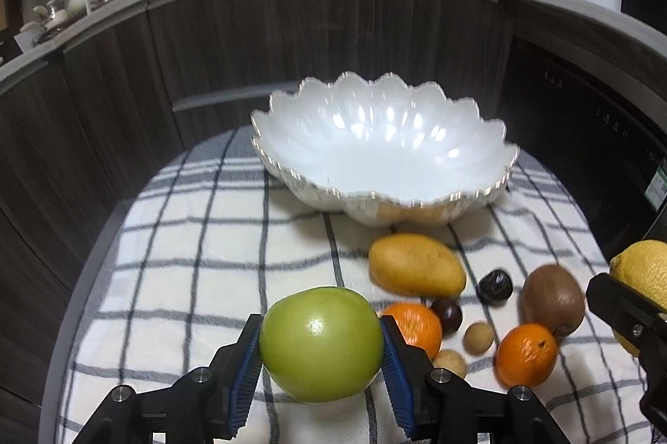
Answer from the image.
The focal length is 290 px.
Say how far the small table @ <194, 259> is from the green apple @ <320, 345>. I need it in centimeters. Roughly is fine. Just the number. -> 19
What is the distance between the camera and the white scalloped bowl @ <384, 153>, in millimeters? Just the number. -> 329
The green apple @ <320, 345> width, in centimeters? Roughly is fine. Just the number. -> 4
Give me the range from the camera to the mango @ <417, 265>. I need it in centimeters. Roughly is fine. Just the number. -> 19
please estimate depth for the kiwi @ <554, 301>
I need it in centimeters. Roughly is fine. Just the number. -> 15
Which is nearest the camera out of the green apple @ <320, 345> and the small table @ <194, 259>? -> green apple
